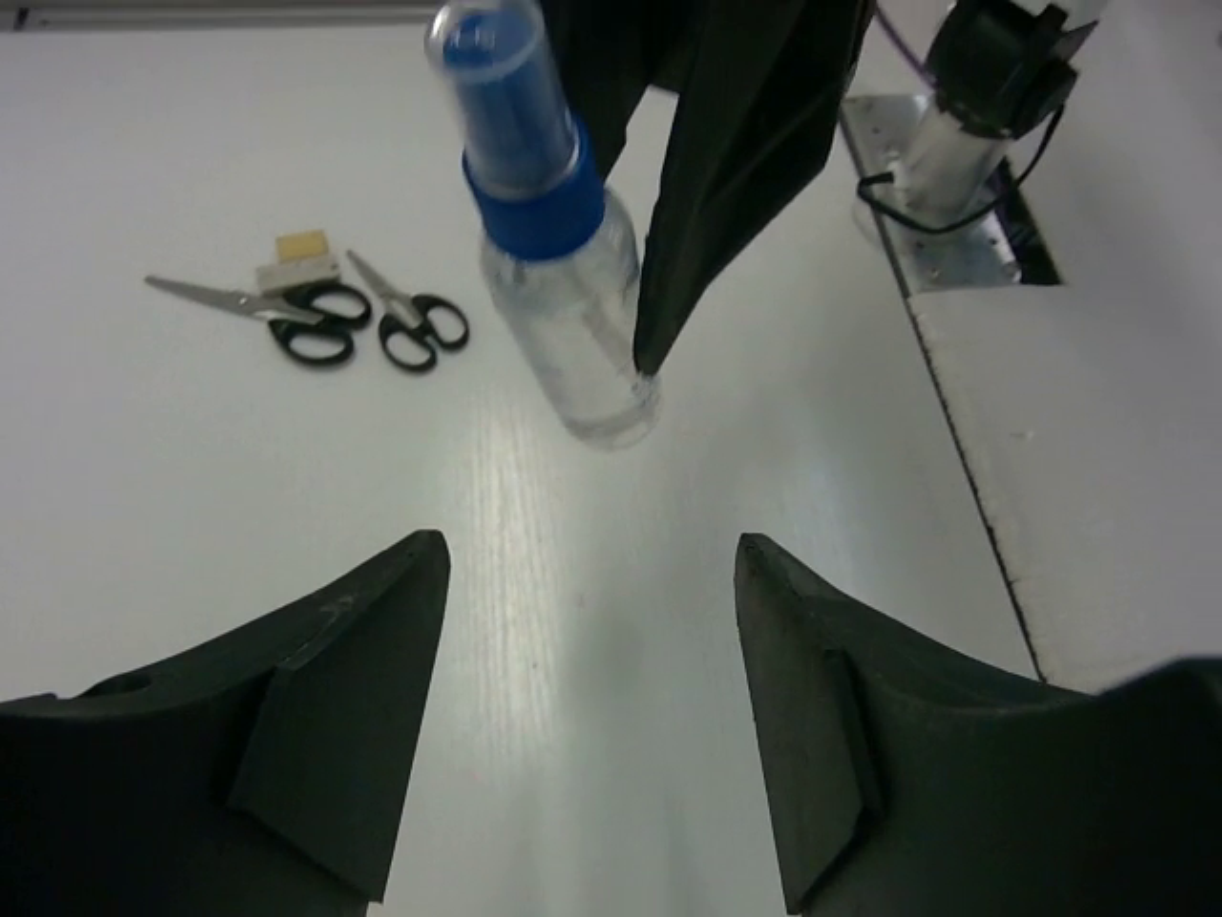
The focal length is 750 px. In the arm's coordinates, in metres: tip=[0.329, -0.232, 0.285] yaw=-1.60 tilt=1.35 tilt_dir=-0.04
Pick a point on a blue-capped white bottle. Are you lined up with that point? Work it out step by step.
Blue-capped white bottle: at (562, 266)
Going straight down, the gripper lands at: (576, 734)
Offset right in the picture: about -0.006 m
Offset up in the picture: about 0.043 m
Picture right, in the arm's axes = (cos(yaw), sin(yaw)) = (cos(-1.60), sin(-1.60)) = (-0.029, -1.000)
Picture up, in the arm's axes = (-sin(yaw), cos(yaw)) = (1.000, -0.029)
Move = offset right * picture right + offset up * picture up = -0.006 * (-0.029, -1.000) + 0.043 * (1.000, -0.029) = (0.043, 0.005) m
New position = tip + move = (0.329, -0.232) + (0.043, 0.005) = (0.372, -0.227) m
Length of the move = sqrt(0.043^2 + 0.005^2) = 0.043 m
Lined up (within 0.02 m)? 0.043 >= 0.02, so no
